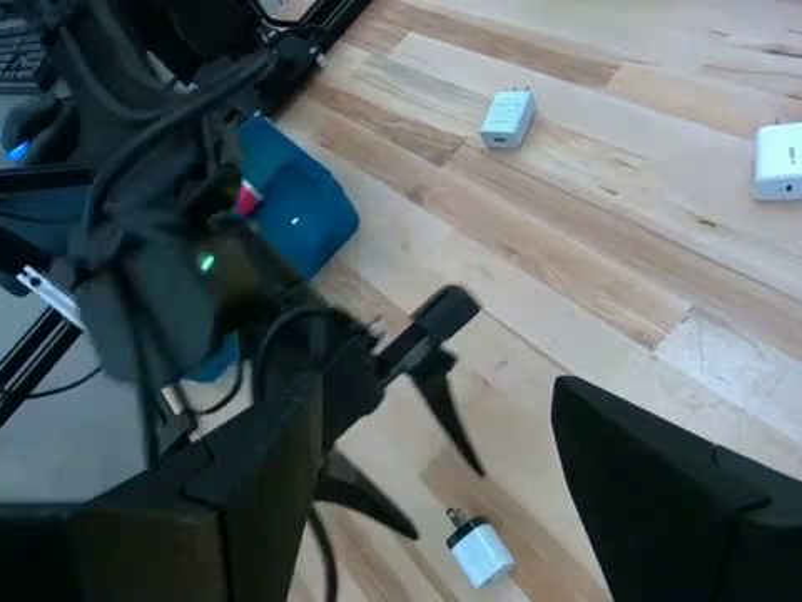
**Question:** On a mirror-reversed display of this view, which side of the white plug-in charger cube at pixel 791,142 would the white plug block at pixel 508,119 show up on, left or right?
**Answer:** right

**Question:** Which side of the frame, left or right, would you cut away to lose the white plug-in charger cube at pixel 791,142 while keeping the white plug block at pixel 508,119?
**Answer:** right

